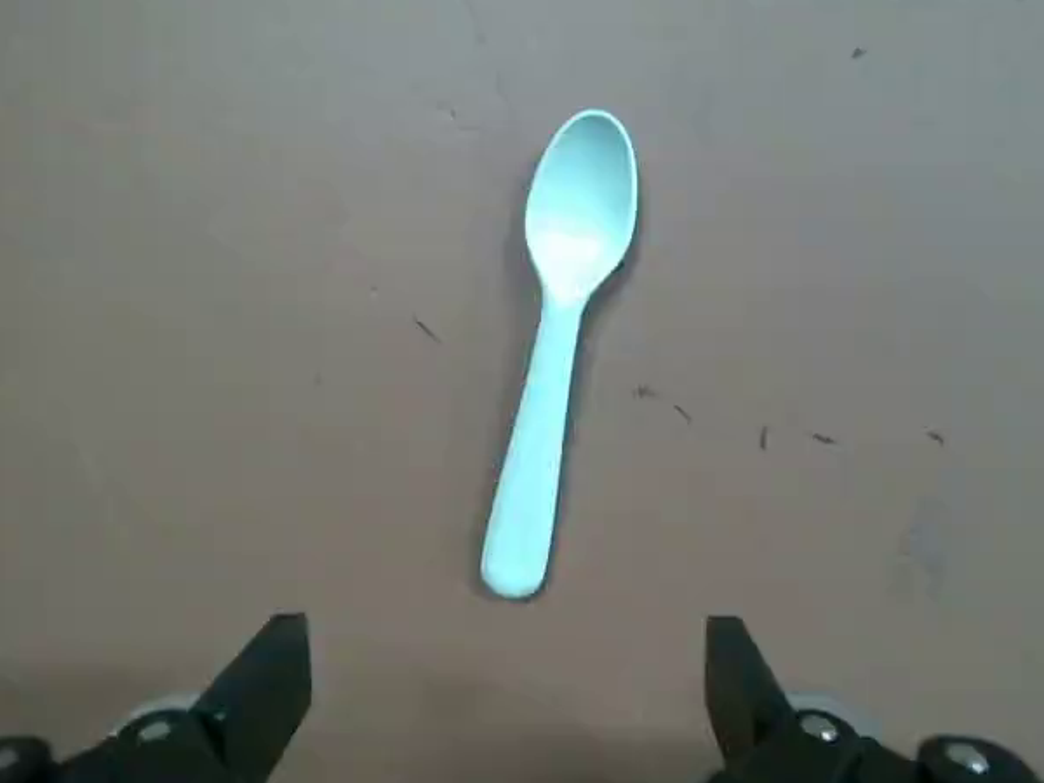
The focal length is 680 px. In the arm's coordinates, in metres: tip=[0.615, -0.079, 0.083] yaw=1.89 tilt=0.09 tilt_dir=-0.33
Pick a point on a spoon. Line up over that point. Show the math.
Spoon: pixel (580, 209)
Going straight down, the gripper lands at: (536, 512)
Offset right in the image ≈ 0.015 m
Offset up in the image ≈ 0.098 m
Image right, in the arm's axes = (cos(yaw), sin(yaw)) = (cos(1.89), sin(1.89)) = (-0.314, 0.949)
Image up, in the arm's axes = (-sin(yaw), cos(yaw)) = (-0.949, -0.314)
Move = offset right × image right + offset up × image up = 0.015 × (-0.314, 0.949) + 0.098 × (-0.949, -0.314) = (-0.098, -0.017) m
New position = tip + move = (0.615, -0.079) + (-0.098, -0.017) = (0.517, -0.096) m
Length of the move = √((-0.098)² + (-0.017)²) = 0.099 m
Lined up before moving (within 0.02 m)? 0.099 ≥ 0.02, so no
